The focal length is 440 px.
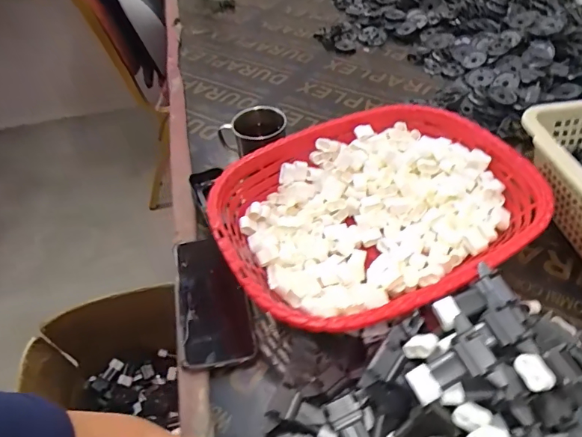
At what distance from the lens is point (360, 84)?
0.802m

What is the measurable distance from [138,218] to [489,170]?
1432 mm

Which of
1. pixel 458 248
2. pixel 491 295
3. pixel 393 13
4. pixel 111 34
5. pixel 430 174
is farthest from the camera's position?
pixel 111 34

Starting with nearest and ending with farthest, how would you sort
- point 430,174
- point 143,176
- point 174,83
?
1. point 430,174
2. point 174,83
3. point 143,176

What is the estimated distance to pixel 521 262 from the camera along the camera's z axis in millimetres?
520

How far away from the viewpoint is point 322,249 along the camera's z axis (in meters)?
0.521

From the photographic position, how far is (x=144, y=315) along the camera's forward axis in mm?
782

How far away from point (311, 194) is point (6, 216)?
1.596 m

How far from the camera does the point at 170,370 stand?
87.4 cm

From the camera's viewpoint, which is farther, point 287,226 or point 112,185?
point 112,185

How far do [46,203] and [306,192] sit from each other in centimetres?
154.8

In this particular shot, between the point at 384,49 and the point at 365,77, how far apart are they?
131mm

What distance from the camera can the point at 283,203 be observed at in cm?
54.5

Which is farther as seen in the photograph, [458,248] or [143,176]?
[143,176]

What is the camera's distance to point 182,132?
30.86 inches

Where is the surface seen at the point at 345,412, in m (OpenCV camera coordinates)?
(0.047, 0.166, 0.380)

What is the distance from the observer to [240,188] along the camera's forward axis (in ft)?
1.746

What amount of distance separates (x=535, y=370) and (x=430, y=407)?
0.081 metres

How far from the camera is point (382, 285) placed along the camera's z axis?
0.475m

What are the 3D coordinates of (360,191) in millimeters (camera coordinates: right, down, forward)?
(88, -35, 562)

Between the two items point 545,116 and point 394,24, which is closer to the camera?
point 545,116

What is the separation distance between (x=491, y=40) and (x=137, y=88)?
1150mm

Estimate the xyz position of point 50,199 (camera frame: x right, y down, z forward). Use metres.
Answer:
(-0.953, -0.076, 1.760)
